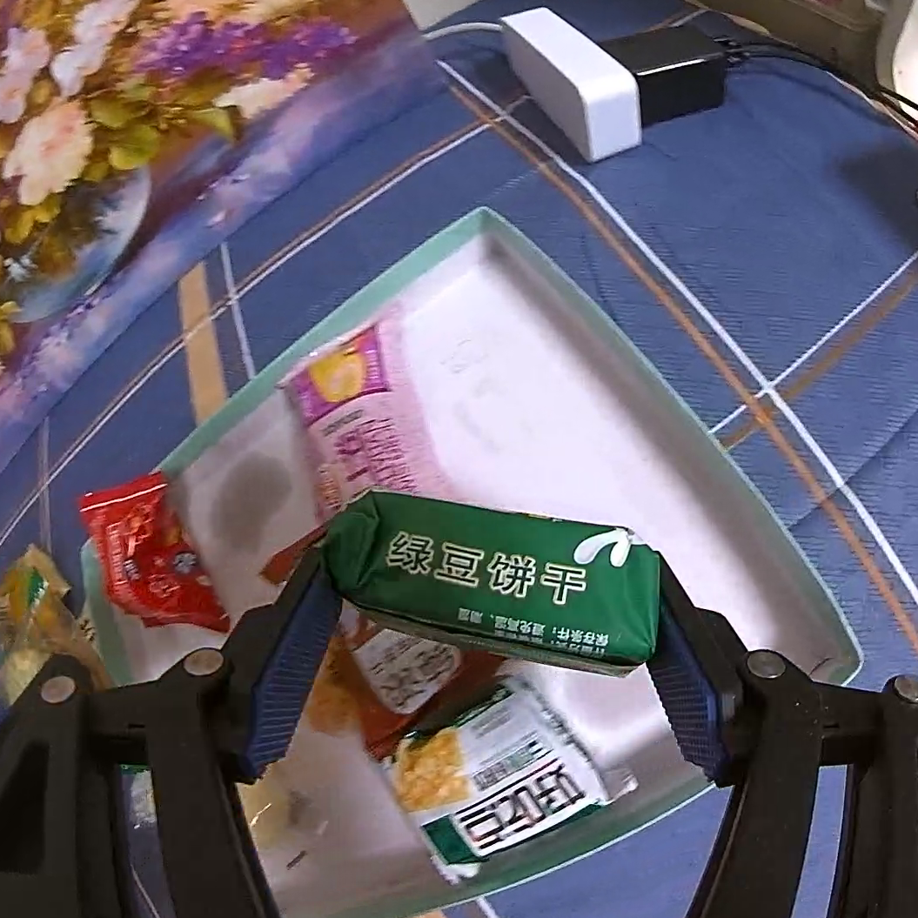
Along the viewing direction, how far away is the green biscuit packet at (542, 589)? Depth: 9.4 centimeters.
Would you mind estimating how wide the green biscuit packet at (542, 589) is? Roughly 2.7 centimeters.
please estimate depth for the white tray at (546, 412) Approximately 21.2 centimeters.
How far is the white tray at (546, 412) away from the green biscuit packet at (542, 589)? Somewhere around 12.4 centimeters.
